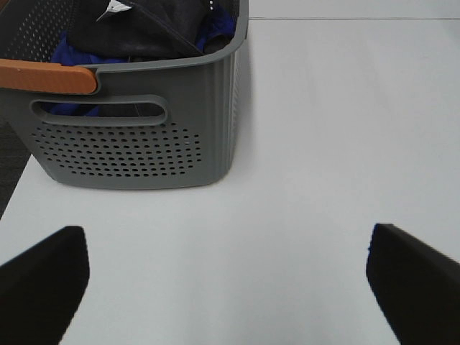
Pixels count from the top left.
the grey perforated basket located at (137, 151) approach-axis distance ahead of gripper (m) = 0.247
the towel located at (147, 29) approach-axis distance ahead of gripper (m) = 0.358
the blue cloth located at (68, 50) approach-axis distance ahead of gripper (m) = 0.386
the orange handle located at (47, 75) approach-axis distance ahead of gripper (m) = 0.186
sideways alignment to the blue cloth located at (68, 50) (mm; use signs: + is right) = -203
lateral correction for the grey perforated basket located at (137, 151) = left
